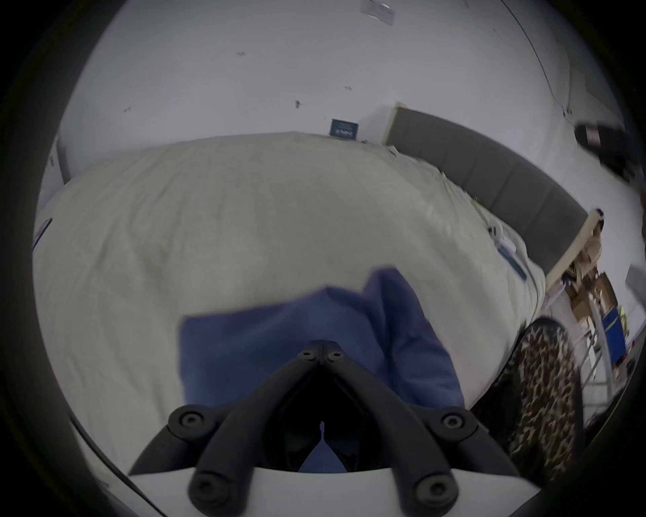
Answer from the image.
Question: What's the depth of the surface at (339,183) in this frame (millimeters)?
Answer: 432 millimeters.

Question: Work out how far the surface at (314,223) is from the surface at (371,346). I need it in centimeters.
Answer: 20 centimeters.

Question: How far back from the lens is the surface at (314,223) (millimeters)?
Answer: 304 millimeters.

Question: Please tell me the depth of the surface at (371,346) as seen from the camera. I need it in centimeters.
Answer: 17 centimeters.

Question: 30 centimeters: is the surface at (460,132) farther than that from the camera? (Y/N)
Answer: Y.

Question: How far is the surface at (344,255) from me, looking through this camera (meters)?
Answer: 0.27 meters.

